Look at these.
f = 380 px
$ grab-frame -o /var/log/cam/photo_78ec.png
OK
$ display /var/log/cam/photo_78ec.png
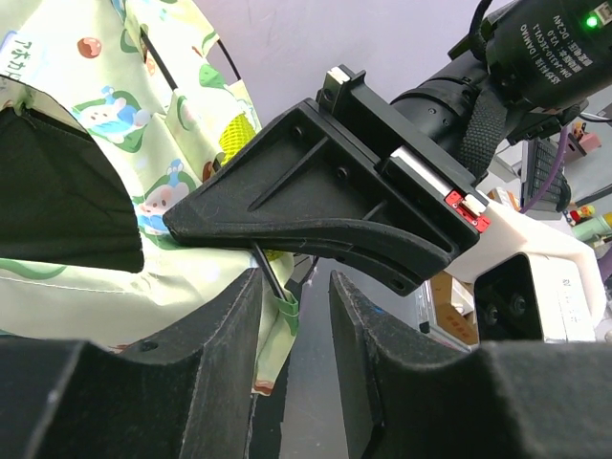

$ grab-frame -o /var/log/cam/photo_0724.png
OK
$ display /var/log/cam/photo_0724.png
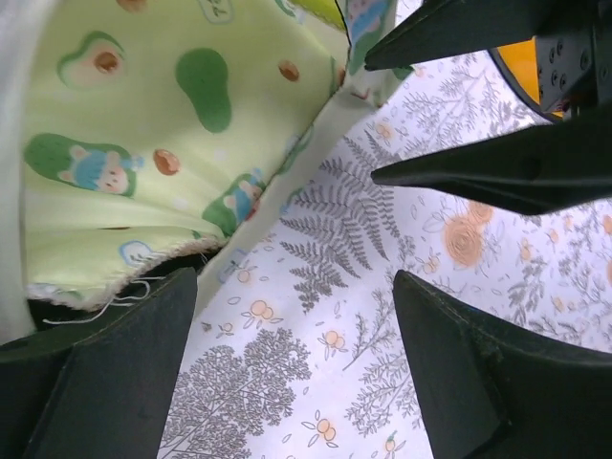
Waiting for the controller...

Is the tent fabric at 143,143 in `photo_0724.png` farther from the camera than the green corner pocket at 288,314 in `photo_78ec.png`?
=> Yes
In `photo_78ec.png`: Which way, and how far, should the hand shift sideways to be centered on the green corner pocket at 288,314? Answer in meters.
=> 0.003 to the left
